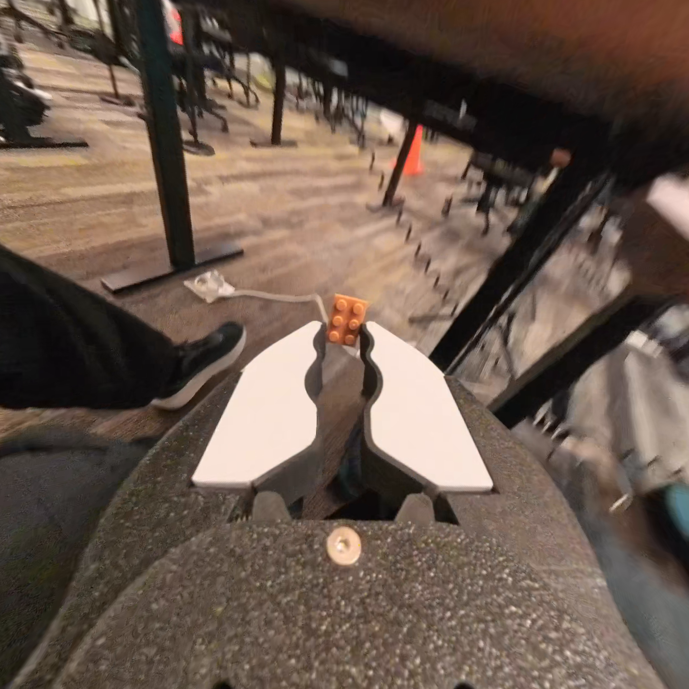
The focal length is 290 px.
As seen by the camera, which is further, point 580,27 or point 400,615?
point 580,27

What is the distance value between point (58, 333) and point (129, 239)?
1.113 m

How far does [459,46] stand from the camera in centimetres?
23.5

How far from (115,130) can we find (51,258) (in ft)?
5.182

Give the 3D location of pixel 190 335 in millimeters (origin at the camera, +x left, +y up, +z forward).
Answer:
(521, 31, 979)

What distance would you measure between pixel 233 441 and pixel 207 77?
5.471 metres

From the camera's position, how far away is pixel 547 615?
0.141 feet

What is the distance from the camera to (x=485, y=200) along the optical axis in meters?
2.615

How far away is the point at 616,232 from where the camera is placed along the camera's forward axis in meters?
3.292

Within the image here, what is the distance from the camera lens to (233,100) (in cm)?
356.8

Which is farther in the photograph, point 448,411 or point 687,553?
point 687,553

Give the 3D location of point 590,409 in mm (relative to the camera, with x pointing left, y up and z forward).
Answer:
(-1091, -291, 1284)

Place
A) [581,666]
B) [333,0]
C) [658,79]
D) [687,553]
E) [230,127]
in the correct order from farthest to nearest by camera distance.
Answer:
[230,127], [687,553], [333,0], [658,79], [581,666]

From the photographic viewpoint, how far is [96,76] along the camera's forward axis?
107.65 inches

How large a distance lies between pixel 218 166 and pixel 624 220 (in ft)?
7.754

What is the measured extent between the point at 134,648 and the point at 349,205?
2.412 meters

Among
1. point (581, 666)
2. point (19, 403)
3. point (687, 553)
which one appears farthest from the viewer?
point (687, 553)

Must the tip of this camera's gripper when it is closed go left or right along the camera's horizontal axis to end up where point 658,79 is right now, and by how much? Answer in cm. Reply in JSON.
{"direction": "right", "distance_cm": 18.9}

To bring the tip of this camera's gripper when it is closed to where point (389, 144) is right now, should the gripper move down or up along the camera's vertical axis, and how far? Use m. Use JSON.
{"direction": "up", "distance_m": 2.903}

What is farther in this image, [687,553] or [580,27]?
[687,553]

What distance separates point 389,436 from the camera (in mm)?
75

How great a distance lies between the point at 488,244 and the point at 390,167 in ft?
5.521

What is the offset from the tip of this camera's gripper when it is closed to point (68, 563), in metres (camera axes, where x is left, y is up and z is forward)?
(0.142, -0.121, 0.004)

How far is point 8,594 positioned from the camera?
134mm

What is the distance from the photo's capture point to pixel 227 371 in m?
0.919

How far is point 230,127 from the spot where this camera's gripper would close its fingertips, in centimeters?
352.3

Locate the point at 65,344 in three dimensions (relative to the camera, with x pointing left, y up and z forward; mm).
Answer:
(371, 0, 384)
